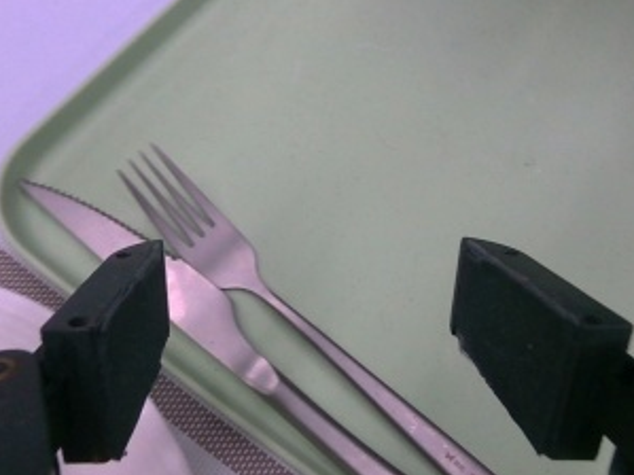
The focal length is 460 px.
delta depth the spot at pixel column 372, row 340 vs the spot at pixel column 134, row 255?
Answer: around 9.5cm
Where along the depth axis is the spot at pixel column 467, row 397, counting from the camera?
Answer: around 18.3cm
I need to know which of the spot at pixel column 261, row 28 and the spot at pixel column 191, row 160 is farther from the camera.
Answer: the spot at pixel column 261, row 28
